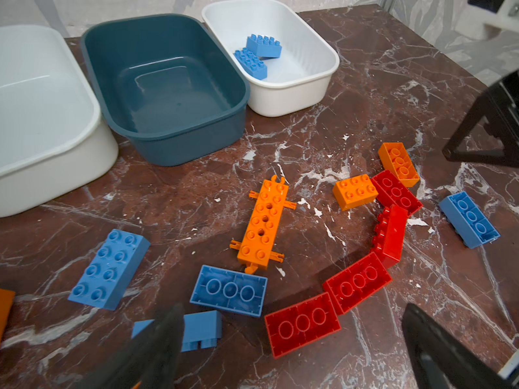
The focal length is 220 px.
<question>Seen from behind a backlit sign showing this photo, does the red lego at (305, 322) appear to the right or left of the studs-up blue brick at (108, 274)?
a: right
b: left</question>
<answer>b: left</answer>
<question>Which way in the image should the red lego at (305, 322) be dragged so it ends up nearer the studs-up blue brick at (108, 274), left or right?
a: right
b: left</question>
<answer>b: left</answer>
